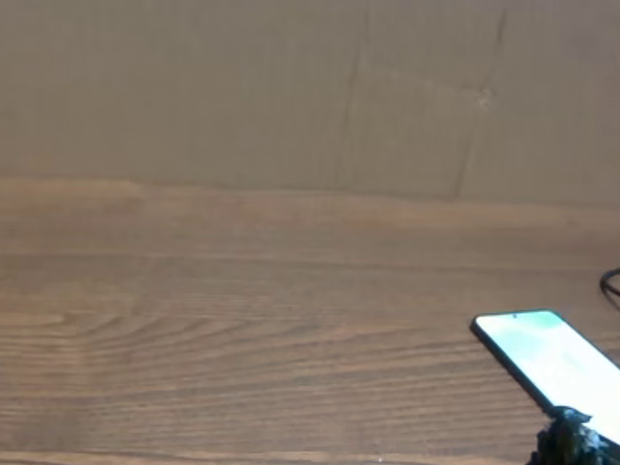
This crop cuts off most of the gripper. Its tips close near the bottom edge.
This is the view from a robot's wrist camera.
Before grasping the phone at (568,376), should you move the gripper right? Yes or no? yes
What is the depth gap between the gripper fingertips and the phone at (568,376), along the approach direction only (millimeters)? Still 225 millimetres.
